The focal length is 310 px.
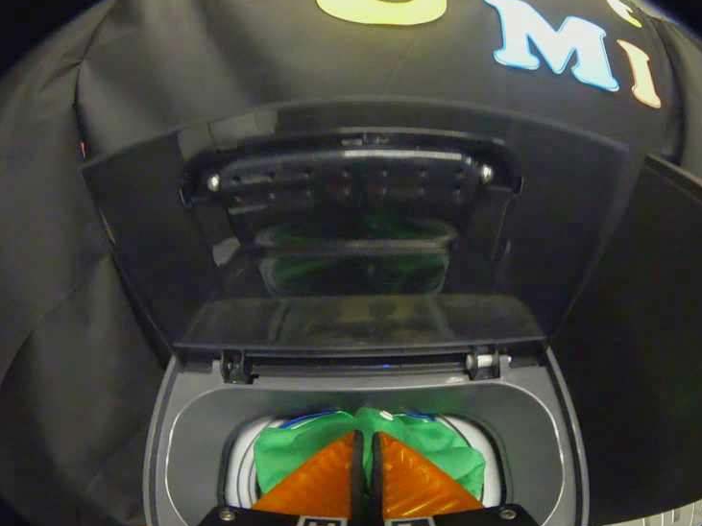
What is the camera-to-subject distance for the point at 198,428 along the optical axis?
8.18 inches

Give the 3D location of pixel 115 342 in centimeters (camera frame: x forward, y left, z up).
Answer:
(47.6, 47.3, -15.5)

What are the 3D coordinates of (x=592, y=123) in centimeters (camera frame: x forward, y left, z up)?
(54.1, -58.7, 44.5)

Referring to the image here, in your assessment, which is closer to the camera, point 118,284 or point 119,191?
point 119,191

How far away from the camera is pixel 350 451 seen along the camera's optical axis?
0.11 meters

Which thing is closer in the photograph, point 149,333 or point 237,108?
point 237,108

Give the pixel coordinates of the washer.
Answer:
(368, 397)

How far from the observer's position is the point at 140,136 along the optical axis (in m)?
0.45

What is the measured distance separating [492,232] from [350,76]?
519mm

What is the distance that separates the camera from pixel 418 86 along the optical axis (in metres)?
0.53

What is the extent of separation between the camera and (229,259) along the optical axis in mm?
210

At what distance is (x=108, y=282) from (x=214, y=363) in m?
0.41

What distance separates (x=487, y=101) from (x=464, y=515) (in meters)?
0.74

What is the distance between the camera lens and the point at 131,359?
1.654 ft

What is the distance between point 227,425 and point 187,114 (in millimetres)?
580

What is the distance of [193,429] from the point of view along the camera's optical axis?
204 mm

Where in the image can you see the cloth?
(291, 450)

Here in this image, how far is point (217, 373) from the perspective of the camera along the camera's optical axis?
9.95 inches

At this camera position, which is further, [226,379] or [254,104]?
[254,104]
